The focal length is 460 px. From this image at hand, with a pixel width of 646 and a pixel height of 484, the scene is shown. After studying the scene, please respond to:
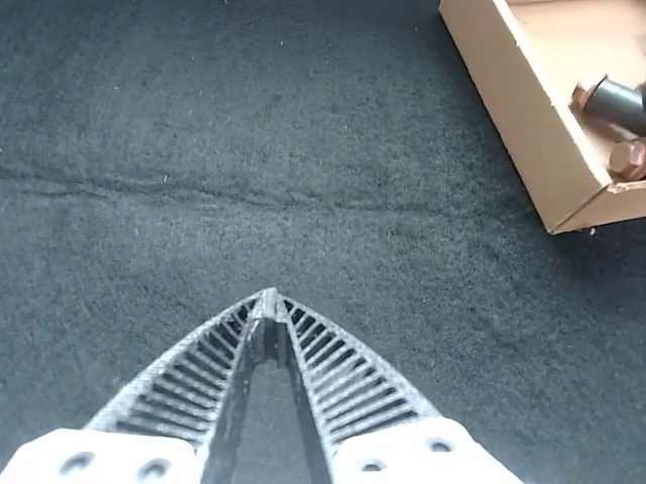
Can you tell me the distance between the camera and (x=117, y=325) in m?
0.174

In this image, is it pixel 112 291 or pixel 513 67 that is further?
pixel 513 67

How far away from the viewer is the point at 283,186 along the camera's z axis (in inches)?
8.24

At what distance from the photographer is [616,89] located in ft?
0.737

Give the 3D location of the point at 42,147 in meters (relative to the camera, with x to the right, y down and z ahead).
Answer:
(-0.120, -0.039, 0.204)

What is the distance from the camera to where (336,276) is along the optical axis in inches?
7.59

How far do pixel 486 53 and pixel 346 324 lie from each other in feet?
0.510

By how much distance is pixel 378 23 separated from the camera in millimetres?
265

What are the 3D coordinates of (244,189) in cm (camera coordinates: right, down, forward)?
(-3.1, -2.1, 20.6)

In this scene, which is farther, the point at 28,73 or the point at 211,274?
the point at 28,73

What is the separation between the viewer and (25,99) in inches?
8.44

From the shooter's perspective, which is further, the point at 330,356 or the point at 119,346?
the point at 119,346

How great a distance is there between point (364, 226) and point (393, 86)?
87 mm

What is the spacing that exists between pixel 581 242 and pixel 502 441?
100mm

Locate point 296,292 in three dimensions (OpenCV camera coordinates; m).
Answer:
(-0.007, 0.023, 0.188)

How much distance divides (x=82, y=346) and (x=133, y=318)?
0.065 ft

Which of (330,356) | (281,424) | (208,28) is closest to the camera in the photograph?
(330,356)

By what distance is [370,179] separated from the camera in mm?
216

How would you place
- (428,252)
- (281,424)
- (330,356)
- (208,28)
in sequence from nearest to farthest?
(330,356), (281,424), (428,252), (208,28)

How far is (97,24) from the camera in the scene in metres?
0.240

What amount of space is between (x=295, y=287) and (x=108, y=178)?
0.095m

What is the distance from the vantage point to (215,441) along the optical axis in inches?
3.20
